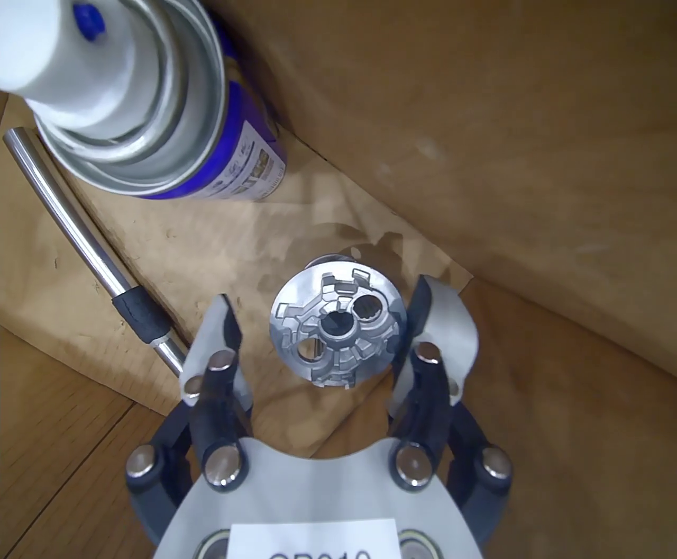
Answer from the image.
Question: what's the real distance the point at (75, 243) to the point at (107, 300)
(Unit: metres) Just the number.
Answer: 0.044

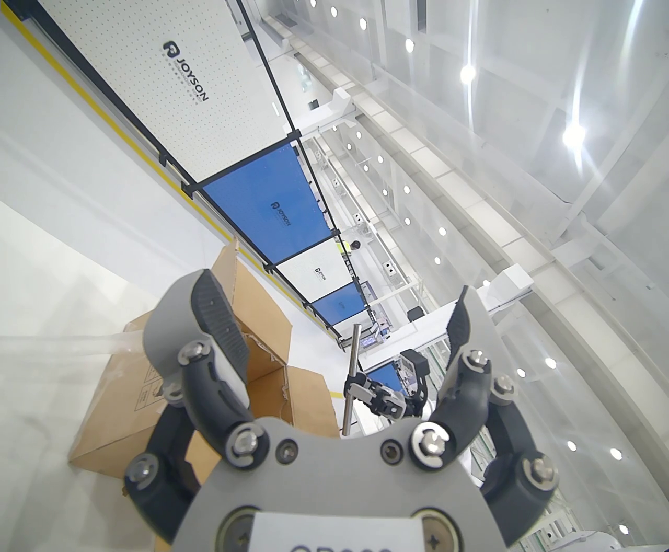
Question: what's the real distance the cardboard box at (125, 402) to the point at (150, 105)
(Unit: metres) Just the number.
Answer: 2.231

